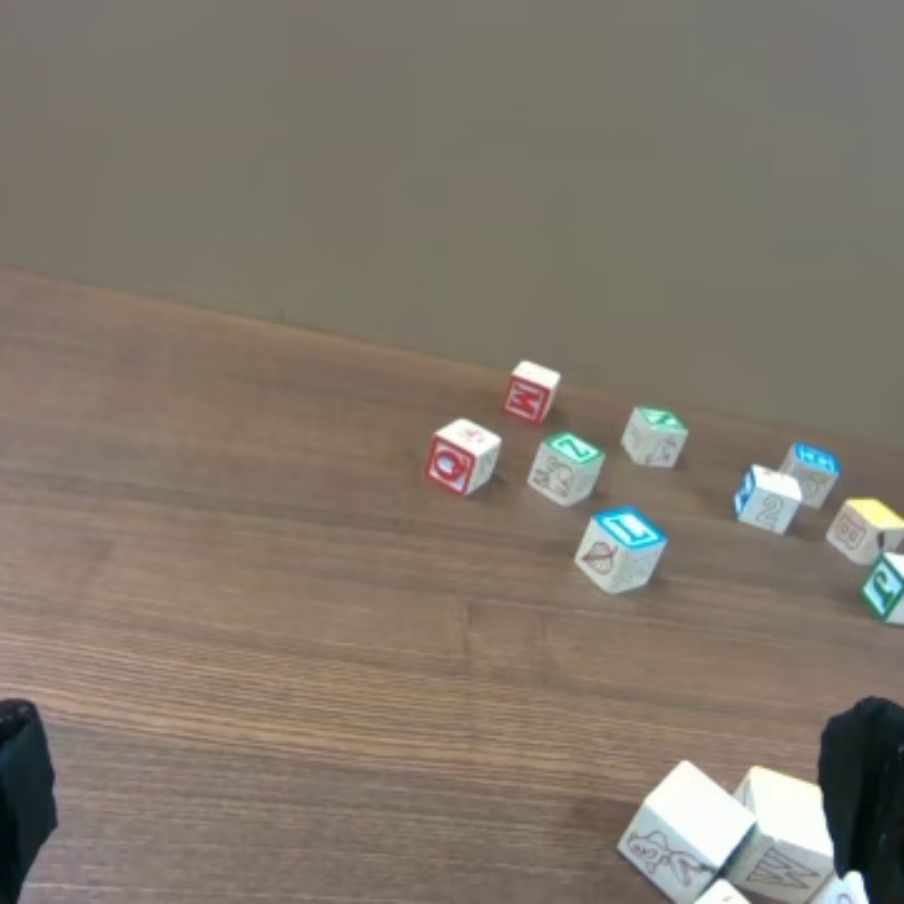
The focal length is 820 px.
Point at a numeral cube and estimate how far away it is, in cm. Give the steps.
Position in the image: (463, 453)
Edge pixels: (432, 441), (493, 472)
Size in the image = √((493 - 432)² + (472 - 441)²) = 68 px
True size ≈ 3.9 cm
Distance from the camera = focal length · true size / size in the image = 820 · 3.9 / 68 = 47.0 cm
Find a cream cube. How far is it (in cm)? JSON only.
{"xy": [870, 528], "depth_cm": 50.5}
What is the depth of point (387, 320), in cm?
62.0
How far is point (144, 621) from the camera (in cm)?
32.8
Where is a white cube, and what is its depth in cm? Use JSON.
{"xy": [691, 824], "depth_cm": 27.1}
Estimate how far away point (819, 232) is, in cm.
60.1
